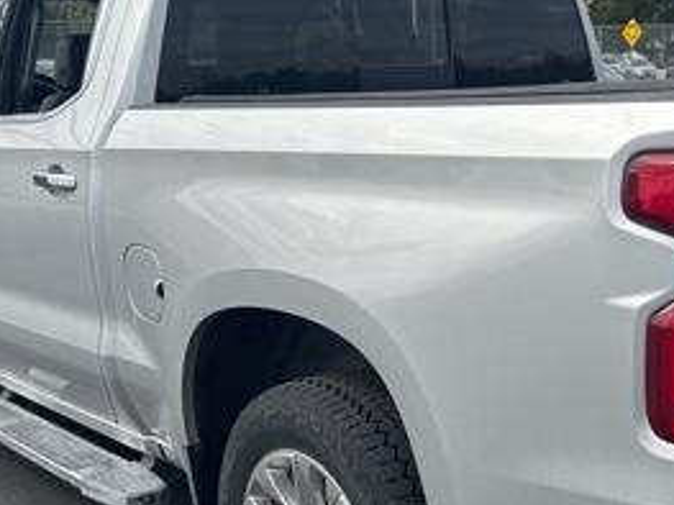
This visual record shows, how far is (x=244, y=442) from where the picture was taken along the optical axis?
322cm

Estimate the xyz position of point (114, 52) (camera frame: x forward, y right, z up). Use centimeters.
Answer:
(386, -63, 57)

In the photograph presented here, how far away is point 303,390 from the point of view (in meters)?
3.03

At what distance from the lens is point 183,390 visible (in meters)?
3.50

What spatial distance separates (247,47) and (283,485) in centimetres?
149

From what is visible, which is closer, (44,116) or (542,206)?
(542,206)

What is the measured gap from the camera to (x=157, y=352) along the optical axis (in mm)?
3602

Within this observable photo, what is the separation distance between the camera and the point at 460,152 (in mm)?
2539

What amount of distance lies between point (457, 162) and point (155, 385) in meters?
1.44

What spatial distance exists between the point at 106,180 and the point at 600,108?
1.83 m

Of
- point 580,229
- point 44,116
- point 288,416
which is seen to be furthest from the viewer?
point 44,116

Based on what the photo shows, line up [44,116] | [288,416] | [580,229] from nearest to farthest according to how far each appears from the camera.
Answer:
[580,229] → [288,416] → [44,116]

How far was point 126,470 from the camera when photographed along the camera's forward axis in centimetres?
391

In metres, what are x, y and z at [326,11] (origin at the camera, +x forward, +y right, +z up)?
(4.22, -0.03, 0.77)

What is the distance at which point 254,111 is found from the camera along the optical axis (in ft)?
10.5

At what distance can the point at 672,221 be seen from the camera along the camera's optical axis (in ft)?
7.09

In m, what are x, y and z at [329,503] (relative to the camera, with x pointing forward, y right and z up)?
(3.03, -0.02, -0.59)

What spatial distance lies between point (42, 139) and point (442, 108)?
6.03ft

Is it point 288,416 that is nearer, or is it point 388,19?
point 288,416

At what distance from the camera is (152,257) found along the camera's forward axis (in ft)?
11.6

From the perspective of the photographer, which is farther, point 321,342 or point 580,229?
point 321,342

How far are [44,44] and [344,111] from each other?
1946 mm

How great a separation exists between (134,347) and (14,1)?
1528mm
